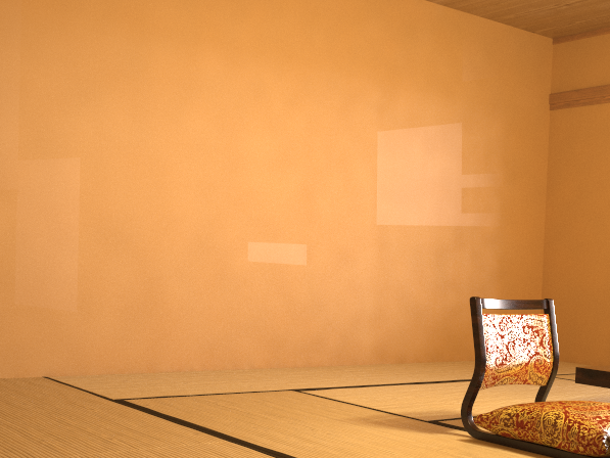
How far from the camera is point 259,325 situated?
17.9 feet

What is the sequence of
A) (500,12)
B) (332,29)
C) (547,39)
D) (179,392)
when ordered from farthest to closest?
(547,39), (500,12), (332,29), (179,392)

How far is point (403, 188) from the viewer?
20.2ft

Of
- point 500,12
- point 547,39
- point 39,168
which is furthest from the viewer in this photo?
point 547,39

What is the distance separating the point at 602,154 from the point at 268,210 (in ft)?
8.92

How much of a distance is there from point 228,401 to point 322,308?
1.70m

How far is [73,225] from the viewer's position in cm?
476

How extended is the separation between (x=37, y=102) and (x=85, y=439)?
214 cm

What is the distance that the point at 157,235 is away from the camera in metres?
5.06

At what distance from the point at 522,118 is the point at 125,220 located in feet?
11.1

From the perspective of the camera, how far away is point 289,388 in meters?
4.62

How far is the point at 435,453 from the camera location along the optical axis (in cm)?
314

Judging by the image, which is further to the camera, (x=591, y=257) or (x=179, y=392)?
(x=591, y=257)

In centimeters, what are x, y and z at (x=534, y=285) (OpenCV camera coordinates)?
(178, 44, 697)

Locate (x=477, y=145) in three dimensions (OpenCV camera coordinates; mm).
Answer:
(1257, -605, 6588)

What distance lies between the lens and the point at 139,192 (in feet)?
16.4

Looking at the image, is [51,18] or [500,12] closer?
[51,18]

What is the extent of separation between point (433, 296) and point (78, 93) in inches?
112

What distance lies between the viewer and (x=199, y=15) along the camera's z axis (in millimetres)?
5222

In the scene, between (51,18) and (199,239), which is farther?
(199,239)

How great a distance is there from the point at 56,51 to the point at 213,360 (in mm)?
1909

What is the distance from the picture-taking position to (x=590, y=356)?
663 cm

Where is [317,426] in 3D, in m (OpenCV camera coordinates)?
(0.05, 0.78, 3.57)
